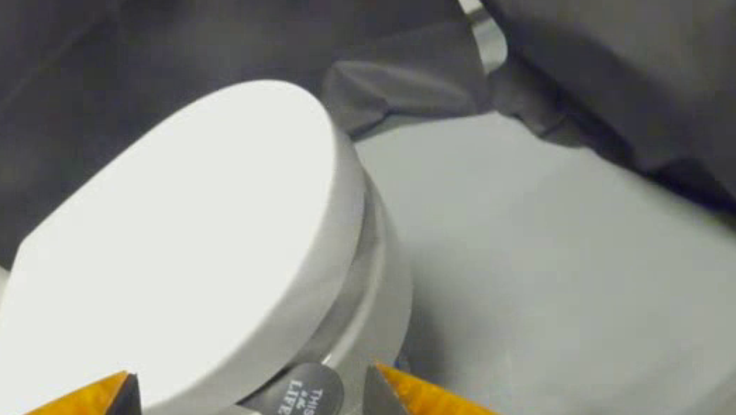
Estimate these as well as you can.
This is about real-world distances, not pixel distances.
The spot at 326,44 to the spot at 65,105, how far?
61.7 centimeters
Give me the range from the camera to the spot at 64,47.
73.1 centimeters
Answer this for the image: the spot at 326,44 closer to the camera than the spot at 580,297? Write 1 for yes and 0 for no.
0
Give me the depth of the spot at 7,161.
79.2 centimeters
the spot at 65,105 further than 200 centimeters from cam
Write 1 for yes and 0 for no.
0
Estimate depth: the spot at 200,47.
90.5 centimeters
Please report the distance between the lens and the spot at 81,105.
82.8 centimeters
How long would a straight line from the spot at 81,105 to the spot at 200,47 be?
31.1 centimeters
